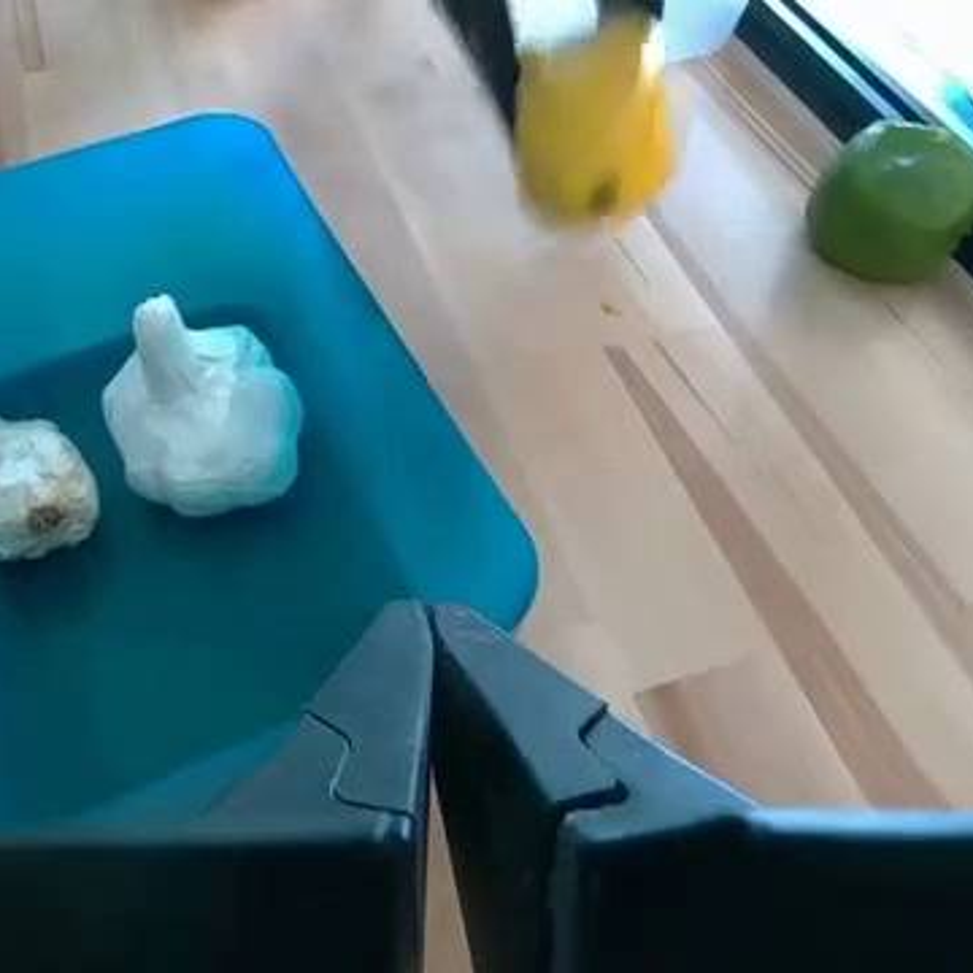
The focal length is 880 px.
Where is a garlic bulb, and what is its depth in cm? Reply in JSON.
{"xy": [25, 495], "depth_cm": 22.4}
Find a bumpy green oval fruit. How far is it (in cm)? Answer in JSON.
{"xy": [901, 190], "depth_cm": 28.5}
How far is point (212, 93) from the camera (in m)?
0.38
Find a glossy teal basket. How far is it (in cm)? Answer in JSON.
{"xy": [109, 666], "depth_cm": 23.4}
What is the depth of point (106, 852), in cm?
3.4
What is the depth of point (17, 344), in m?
0.28
